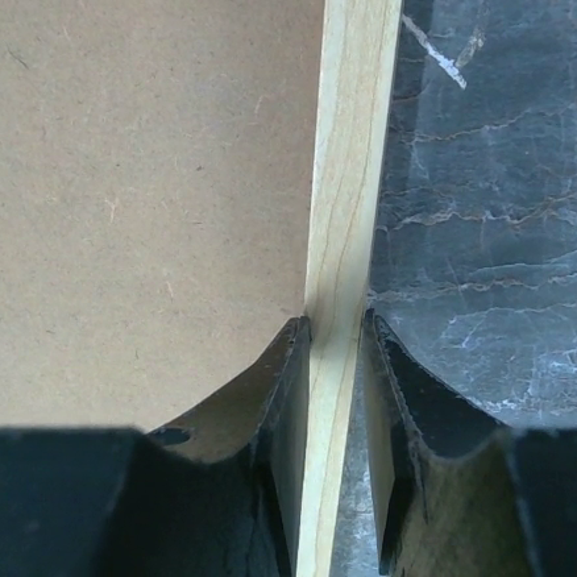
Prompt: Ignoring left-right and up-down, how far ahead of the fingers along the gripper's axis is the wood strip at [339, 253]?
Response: 0.010 meters.

